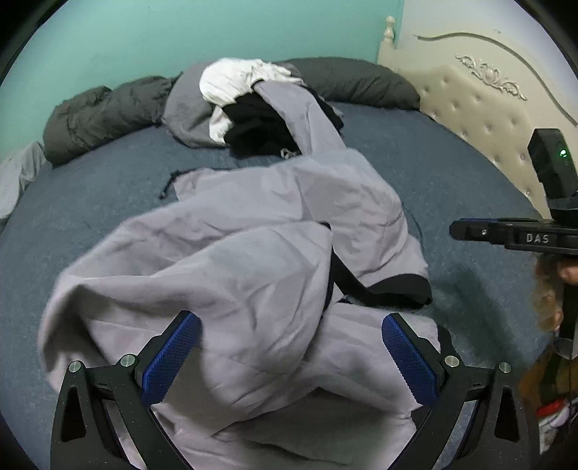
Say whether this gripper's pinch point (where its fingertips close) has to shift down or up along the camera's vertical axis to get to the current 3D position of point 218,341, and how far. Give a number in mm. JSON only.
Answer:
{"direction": "down", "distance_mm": 22}

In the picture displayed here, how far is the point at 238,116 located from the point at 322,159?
28.5cm

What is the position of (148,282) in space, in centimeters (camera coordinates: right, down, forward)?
(-8.2, 2.1, 10.9)

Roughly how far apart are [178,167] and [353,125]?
0.581m

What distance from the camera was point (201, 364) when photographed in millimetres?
114

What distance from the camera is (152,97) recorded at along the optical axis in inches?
20.64

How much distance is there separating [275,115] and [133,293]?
0.475 meters

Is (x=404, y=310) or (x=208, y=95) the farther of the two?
(x=208, y=95)

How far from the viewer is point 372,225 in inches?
11.39

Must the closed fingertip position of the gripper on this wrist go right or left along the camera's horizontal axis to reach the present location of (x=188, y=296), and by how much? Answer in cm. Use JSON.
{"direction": "left", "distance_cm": 5.7}

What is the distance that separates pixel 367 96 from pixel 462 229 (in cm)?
89.8

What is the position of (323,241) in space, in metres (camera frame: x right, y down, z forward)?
(0.031, -0.005, 0.199)

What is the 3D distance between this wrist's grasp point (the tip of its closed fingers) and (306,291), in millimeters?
35

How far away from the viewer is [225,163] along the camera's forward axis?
0.460 metres

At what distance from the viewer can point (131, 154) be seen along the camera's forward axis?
489 mm

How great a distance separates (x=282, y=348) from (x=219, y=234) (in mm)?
133

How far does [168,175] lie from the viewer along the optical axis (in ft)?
1.383

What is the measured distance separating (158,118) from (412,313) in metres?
0.874

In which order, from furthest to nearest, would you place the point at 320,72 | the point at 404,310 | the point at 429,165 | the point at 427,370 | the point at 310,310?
the point at 320,72
the point at 429,165
the point at 404,310
the point at 310,310
the point at 427,370

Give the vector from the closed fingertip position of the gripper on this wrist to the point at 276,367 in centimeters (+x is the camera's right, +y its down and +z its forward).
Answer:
(-0.9, 4.7, 0.5)

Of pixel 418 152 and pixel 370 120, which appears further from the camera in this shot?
pixel 370 120

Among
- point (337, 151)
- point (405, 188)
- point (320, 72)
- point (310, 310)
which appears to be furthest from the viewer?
point (320, 72)

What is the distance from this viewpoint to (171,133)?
1.840ft

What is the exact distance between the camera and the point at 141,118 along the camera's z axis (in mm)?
541

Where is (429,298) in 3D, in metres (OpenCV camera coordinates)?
(0.187, 0.068, 0.248)

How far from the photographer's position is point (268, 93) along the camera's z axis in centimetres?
45.5

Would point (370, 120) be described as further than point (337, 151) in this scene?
Yes
